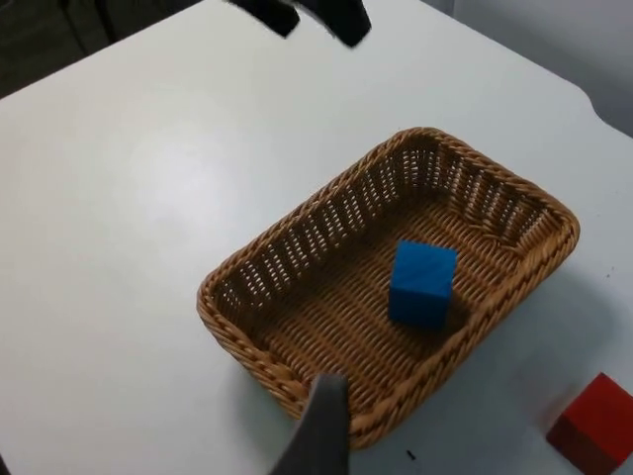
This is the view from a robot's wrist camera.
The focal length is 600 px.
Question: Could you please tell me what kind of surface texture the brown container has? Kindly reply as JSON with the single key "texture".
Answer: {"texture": "woven"}

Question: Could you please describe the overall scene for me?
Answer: A brown wicker basket sits on a pale, smooth surface with a blue cube inside it. A red cube rests outside the basket at the lower right, and dark, blurry gripper parts show at the top and bottom of the view.

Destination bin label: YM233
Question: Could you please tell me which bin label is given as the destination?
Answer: The destination bin label is YM233.

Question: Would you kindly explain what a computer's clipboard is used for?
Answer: A clipboard temporarily holds copied or cut data so that it can be pasted somewhere else.

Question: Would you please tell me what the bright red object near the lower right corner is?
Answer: It is a red cube, partly cut off by the edge of the photo.

Question: Could you tell me how far apart the blue cube at (423, 285) and the basket at (288, 266) really are?
Answer: About 0.129 m.

Question: What's the distance between pixel (370, 135) and the red cube at (593, 425)?
Answer: About 0.394 m.

